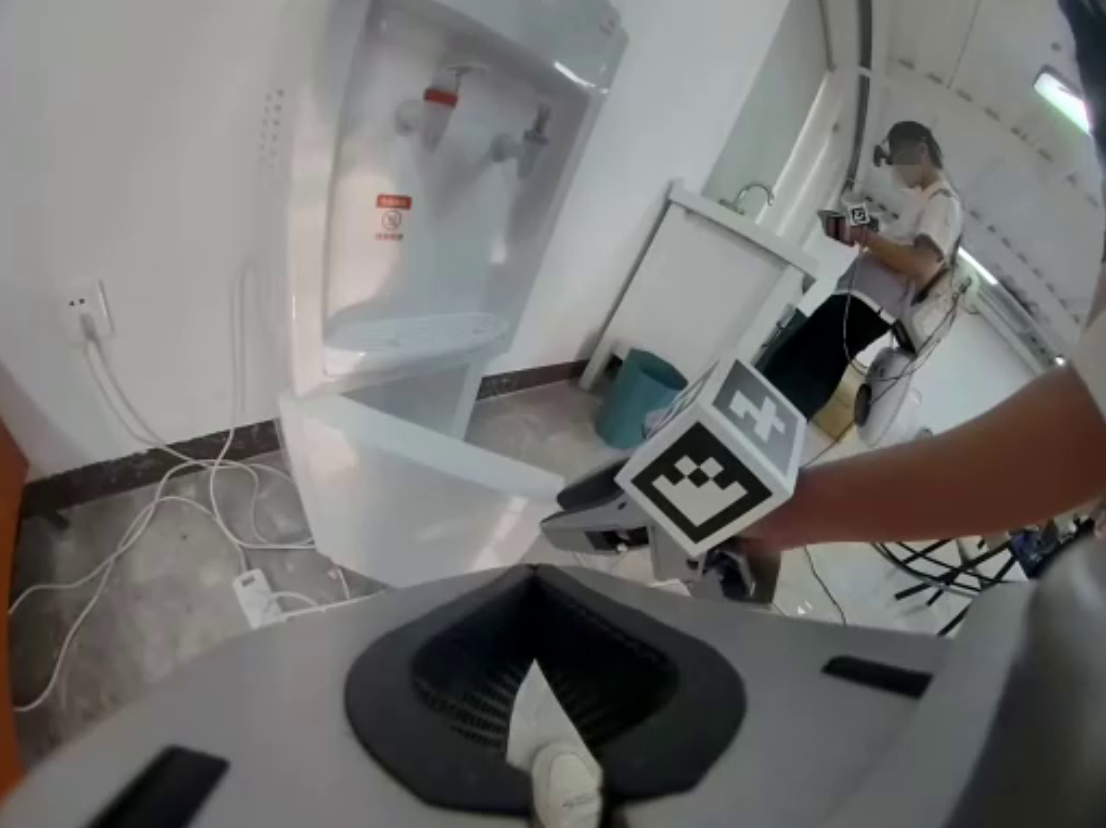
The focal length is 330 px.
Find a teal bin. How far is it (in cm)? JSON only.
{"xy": [649, 391], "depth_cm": 93.9}
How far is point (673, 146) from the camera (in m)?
0.757
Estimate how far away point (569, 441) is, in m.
1.048
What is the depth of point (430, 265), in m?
0.331
